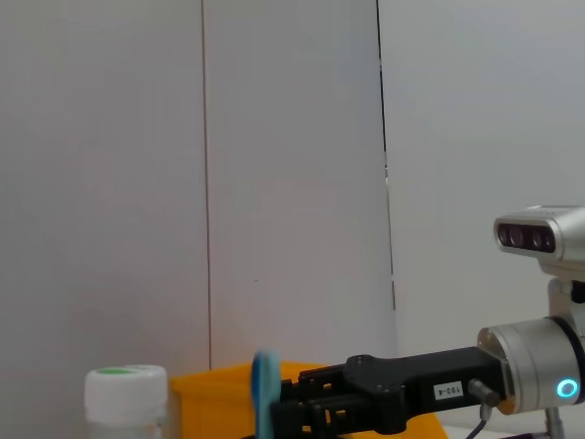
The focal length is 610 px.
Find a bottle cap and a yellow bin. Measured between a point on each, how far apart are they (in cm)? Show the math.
Bottle cap: pixel (125, 383), depth ≈ 23.7 cm
Yellow bin: pixel (216, 393), depth ≈ 55.1 cm
Gap in the image plane ≈ 10.4 cm
Depth gap = 55.1 - 23.7 = 31.4 cm
Total distance = √(gap in the image plane² + depth gap²) = √(10.4² + 31.4²) = 33.1 cm
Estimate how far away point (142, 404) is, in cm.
24.0
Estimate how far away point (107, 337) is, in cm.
53.6
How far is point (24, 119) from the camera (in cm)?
49.4
